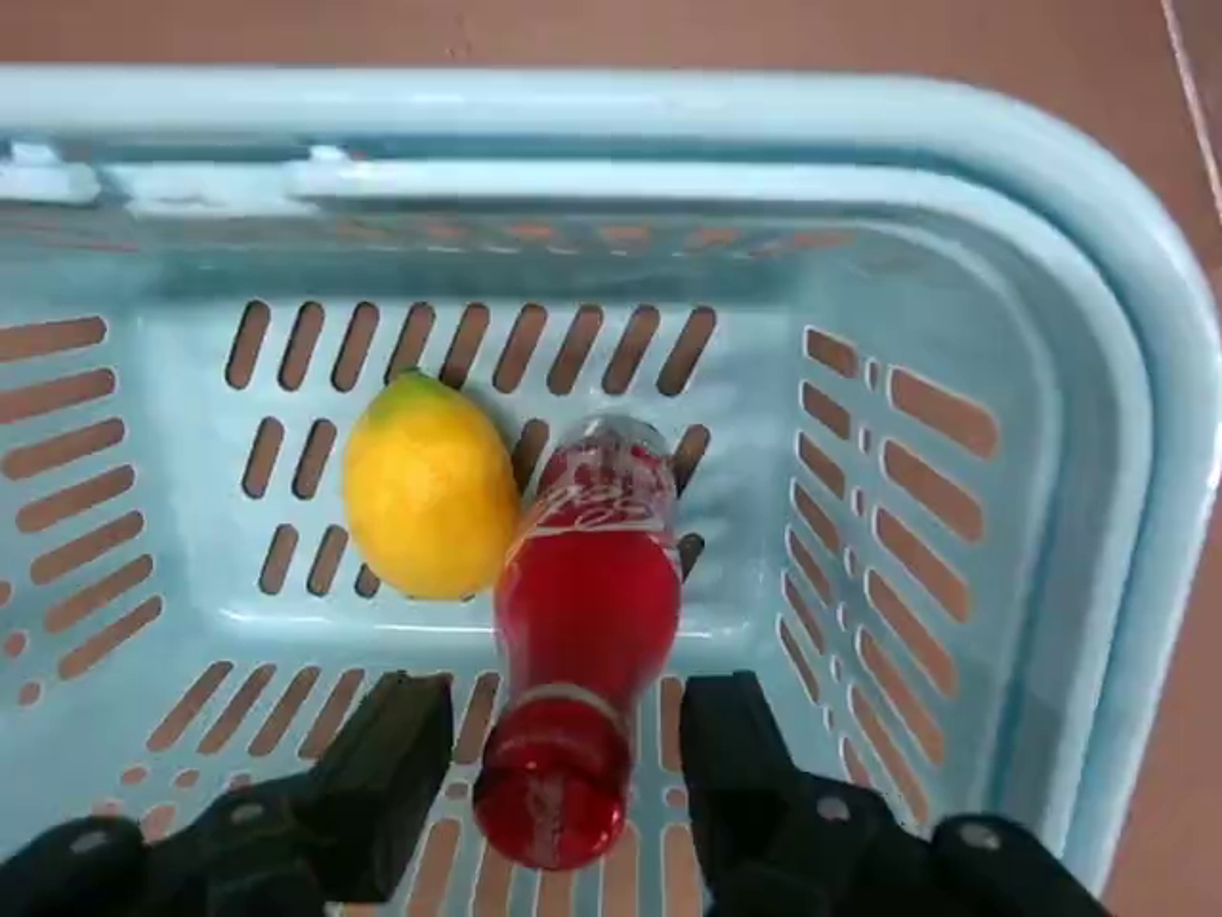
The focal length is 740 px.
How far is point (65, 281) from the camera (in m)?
0.248
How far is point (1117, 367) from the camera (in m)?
0.111
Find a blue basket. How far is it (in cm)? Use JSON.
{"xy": [571, 106], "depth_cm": 10.1}
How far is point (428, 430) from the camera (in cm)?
25.3
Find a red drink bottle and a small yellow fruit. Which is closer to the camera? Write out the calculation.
Red drink bottle: pixel (579, 629), depth ~ 16.8 cm
Small yellow fruit: pixel (430, 488), depth ~ 25.2 cm
Comparison: 16.8 < 25.2
Answer: red drink bottle
